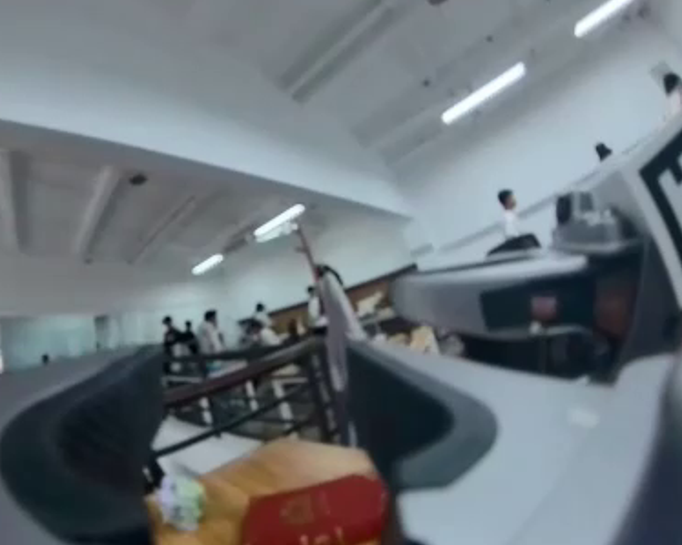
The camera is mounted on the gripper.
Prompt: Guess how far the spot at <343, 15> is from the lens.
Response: 1.98 m

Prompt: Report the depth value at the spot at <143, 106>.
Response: 1.00 m

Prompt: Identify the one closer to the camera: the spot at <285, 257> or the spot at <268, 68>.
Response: The spot at <268, 68>

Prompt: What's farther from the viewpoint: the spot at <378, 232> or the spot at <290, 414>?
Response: The spot at <378, 232>

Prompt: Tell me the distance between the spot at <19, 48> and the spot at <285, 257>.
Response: 5.52 m

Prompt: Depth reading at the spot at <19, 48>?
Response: 0.40 m

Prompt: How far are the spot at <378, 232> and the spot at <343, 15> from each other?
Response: 3.86 m

